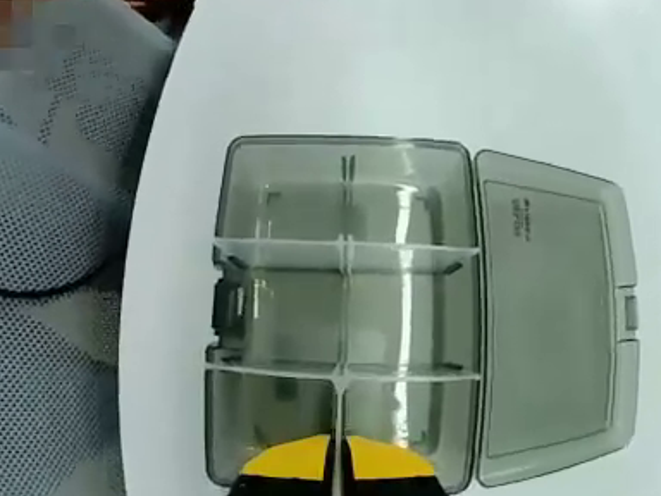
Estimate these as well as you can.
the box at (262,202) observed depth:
205 millimetres
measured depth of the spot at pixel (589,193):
179 millimetres
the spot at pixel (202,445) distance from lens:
173 millimetres
